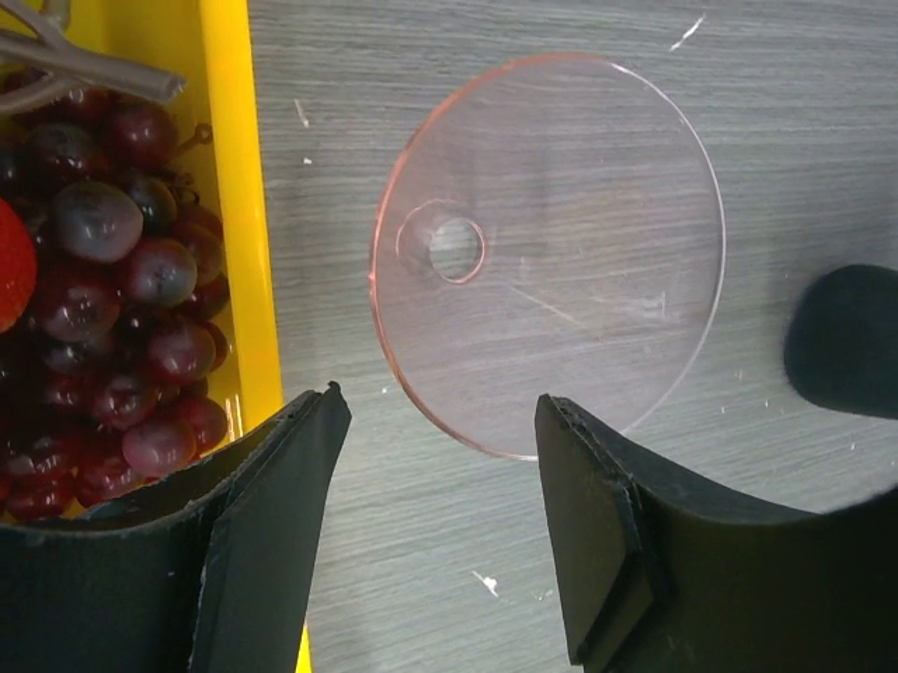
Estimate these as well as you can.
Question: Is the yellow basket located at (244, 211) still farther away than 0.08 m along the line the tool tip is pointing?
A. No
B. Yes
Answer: A

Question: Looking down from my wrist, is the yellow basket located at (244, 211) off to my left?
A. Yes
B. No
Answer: A

